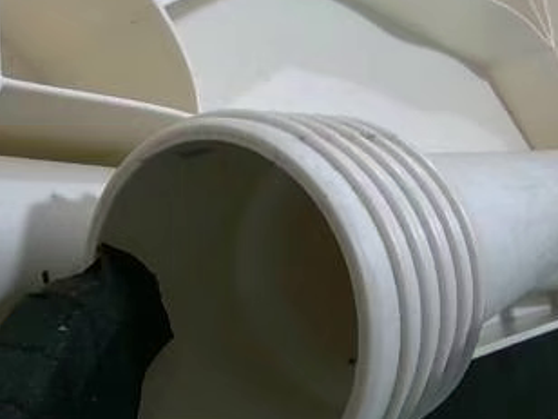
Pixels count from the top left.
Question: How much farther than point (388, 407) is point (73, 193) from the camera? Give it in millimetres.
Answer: About 33 mm

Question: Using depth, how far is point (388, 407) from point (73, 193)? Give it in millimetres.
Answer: About 59 mm

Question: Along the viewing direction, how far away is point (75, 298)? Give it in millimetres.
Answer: About 84 mm

